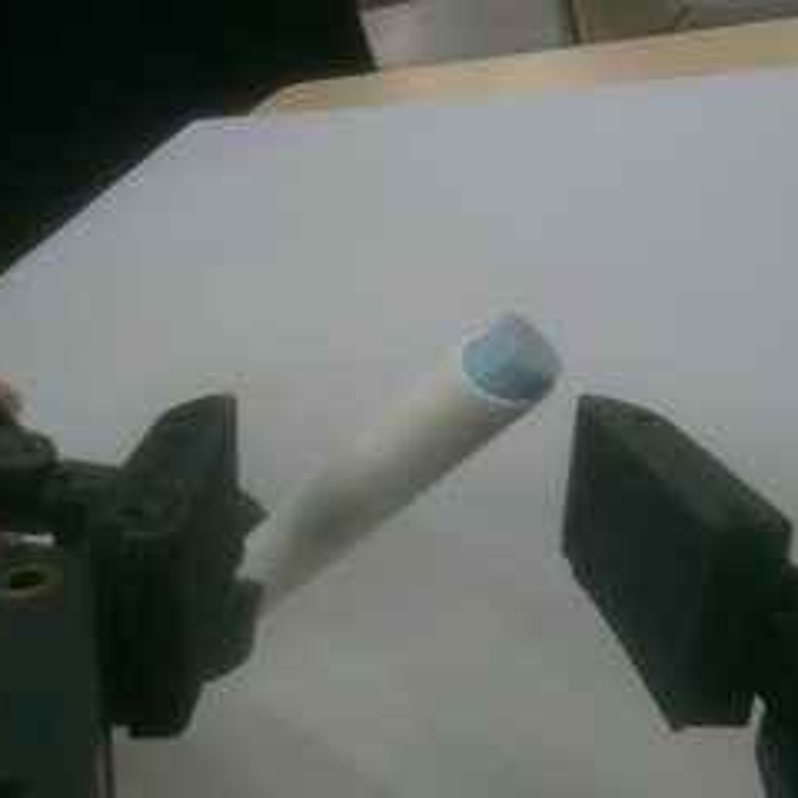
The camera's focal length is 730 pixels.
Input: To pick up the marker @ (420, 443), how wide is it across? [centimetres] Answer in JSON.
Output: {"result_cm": 1.2}
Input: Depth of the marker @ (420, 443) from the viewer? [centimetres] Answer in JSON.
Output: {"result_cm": 9.9}
